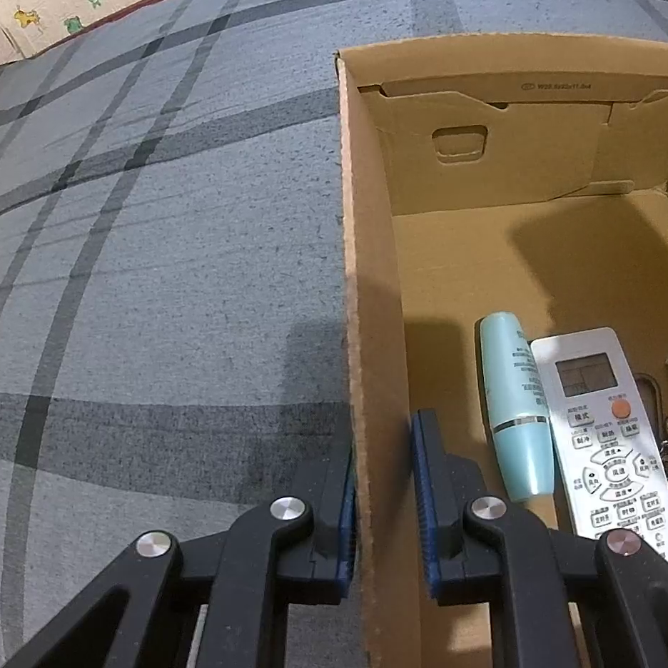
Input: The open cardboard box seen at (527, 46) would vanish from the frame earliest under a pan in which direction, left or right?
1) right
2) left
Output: 2
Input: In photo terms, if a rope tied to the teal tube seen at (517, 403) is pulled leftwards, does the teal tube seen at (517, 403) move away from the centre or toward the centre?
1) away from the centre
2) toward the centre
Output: 2
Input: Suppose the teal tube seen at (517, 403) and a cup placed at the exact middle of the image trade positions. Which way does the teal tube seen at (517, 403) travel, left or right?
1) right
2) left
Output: 2
